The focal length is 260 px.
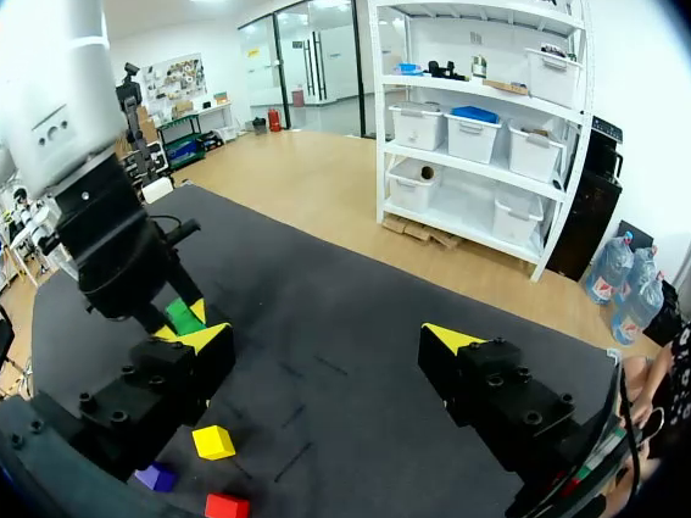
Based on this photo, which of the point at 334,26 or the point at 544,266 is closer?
the point at 544,266

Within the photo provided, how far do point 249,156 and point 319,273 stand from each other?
3.064m

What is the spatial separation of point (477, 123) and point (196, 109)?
3.845m

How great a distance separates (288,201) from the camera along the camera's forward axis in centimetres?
201.5

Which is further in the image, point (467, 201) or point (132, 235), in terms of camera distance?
point (467, 201)

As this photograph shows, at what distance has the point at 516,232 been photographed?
46.90 inches

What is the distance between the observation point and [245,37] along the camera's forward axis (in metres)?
2.828

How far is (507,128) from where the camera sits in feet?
3.815

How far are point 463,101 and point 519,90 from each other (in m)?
0.578

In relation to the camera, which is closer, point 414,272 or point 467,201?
point 414,272

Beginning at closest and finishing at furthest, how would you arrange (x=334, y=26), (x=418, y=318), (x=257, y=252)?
(x=418, y=318) < (x=257, y=252) < (x=334, y=26)

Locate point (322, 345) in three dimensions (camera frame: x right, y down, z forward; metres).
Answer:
(-0.027, 0.106, 0.302)

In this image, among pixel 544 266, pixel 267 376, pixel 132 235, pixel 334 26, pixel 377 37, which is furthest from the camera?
pixel 334 26

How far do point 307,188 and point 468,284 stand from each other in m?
1.529

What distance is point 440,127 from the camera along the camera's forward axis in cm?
117.1

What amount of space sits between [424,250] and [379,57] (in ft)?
3.716

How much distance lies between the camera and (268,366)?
281mm

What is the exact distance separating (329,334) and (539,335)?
0.290 metres

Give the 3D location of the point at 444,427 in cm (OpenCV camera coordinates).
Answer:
(10.3, 17.7, 21.3)

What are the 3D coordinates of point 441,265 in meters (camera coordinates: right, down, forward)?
(0.544, 0.041, 1.391)

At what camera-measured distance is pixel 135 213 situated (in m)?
0.128

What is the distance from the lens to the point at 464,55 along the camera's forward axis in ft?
3.556

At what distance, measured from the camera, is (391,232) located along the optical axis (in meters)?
1.653
